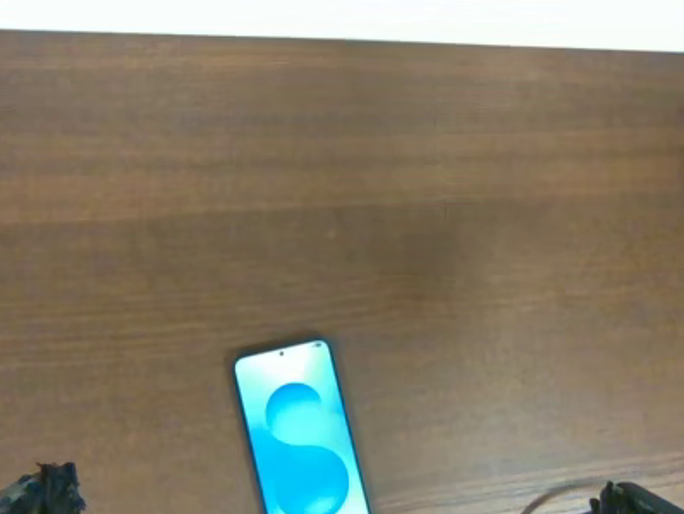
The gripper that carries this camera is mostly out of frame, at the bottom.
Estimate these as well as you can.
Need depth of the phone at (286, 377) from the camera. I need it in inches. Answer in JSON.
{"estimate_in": 16.3}
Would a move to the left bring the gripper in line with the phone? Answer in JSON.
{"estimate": true}
